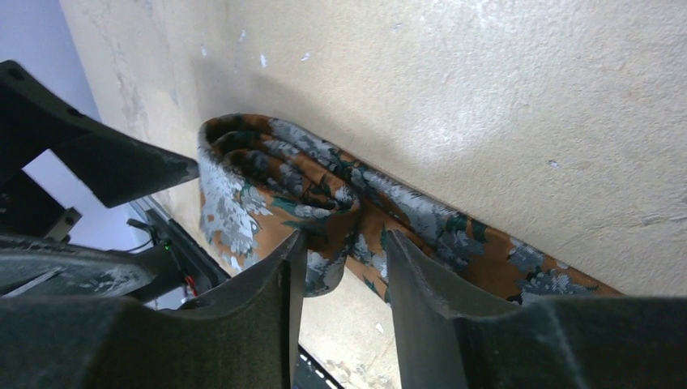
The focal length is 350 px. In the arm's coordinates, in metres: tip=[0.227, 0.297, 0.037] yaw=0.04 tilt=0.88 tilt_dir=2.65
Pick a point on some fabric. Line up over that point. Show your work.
Fabric: at (284, 182)
Where the gripper would land: (376, 220)
Gap right in the image: about -0.046 m
Gap up in the image: about 0.009 m
Image right, in the arm's axes = (cos(yaw), sin(yaw)) = (cos(0.04), sin(0.04)) = (0.999, 0.040)
Image up, in the arm's axes = (-sin(yaw), cos(yaw)) = (-0.040, 0.999)
Move = gap right * image right + gap up * image up = -0.046 * (0.999, 0.040) + 0.009 * (-0.040, 0.999) = (-0.046, 0.007) m
Goal = tip + move = (0.227, 0.297) + (-0.046, 0.007) = (0.181, 0.304) m
Length of the move = sqrt((-0.046)^2 + 0.007^2) = 0.047 m
Lined up to begin with (within 0.02 m)? 0.047 >= 0.02, so no
